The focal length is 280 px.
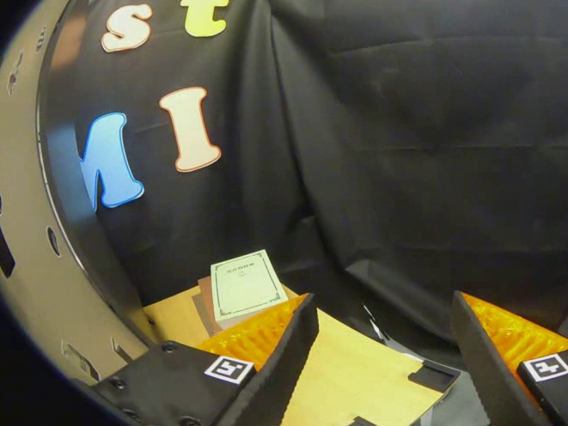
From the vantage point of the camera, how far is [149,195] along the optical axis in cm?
80.9

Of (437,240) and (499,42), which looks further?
(437,240)

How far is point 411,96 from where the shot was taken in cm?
62.5

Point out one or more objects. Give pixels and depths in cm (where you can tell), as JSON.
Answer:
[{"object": "door", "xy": [16, 213]}, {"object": "booklet", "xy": [247, 287], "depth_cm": 60.1}]

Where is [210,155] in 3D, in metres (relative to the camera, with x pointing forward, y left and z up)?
(0.915, 0.267, 0.213)

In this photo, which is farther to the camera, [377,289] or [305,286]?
[305,286]

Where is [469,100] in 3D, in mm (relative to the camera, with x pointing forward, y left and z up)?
(513, -445, 322)

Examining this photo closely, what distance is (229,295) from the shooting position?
0.588 m

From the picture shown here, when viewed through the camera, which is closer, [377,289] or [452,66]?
[452,66]

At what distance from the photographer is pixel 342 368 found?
411mm

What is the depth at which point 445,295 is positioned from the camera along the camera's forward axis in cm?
77.0

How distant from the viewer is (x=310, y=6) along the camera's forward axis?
74.1cm

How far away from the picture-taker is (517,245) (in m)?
0.543

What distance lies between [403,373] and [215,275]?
49.5 centimetres

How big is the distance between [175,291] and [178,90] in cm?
74.0

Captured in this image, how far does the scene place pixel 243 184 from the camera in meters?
0.995

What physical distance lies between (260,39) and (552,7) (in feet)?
3.294

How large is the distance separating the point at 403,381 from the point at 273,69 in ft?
3.655
